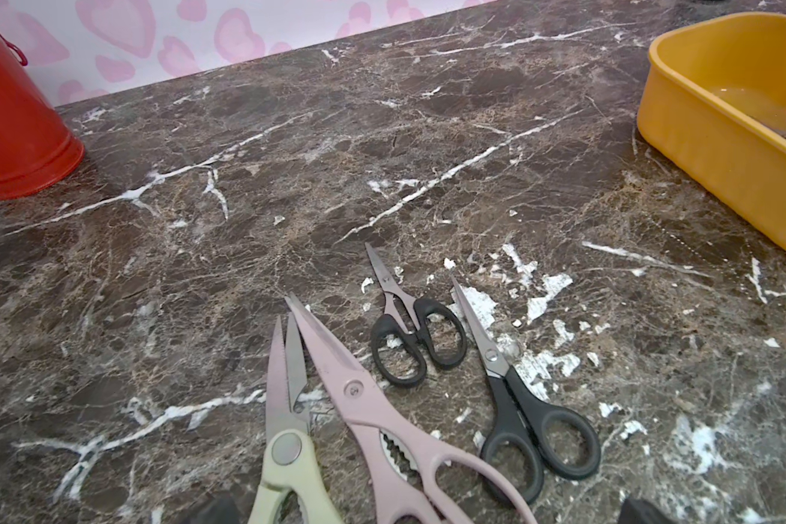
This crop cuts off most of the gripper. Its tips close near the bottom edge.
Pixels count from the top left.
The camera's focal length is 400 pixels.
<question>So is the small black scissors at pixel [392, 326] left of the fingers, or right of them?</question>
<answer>left</answer>
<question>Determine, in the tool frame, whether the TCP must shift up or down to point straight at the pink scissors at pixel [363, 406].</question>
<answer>down</answer>
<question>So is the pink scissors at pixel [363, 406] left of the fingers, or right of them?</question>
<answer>left</answer>
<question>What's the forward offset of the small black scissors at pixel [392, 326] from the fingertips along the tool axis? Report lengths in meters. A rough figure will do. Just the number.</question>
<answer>0.16</answer>
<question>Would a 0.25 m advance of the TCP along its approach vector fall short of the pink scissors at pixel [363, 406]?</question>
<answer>No.</answer>
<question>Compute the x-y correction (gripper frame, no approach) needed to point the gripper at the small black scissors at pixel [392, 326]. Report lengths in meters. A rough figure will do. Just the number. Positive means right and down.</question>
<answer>(-0.02, 0.05)</answer>
